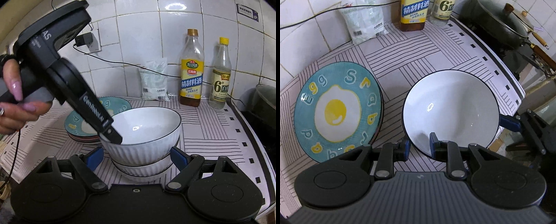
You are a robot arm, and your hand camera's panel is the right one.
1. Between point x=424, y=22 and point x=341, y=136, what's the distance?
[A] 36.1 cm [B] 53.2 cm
[A] 36.1 cm
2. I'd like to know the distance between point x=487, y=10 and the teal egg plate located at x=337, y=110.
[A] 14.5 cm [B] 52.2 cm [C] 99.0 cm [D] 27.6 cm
[B] 52.2 cm
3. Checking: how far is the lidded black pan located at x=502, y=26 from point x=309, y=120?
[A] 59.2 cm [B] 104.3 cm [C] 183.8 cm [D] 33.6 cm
[A] 59.2 cm
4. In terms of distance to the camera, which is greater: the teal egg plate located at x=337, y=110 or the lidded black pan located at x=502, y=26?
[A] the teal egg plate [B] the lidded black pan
[B] the lidded black pan
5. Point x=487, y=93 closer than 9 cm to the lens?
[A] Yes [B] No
[B] No
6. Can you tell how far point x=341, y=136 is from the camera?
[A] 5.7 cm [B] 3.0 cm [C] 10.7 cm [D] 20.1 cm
[D] 20.1 cm
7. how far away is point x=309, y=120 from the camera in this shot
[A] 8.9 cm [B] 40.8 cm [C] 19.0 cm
[C] 19.0 cm
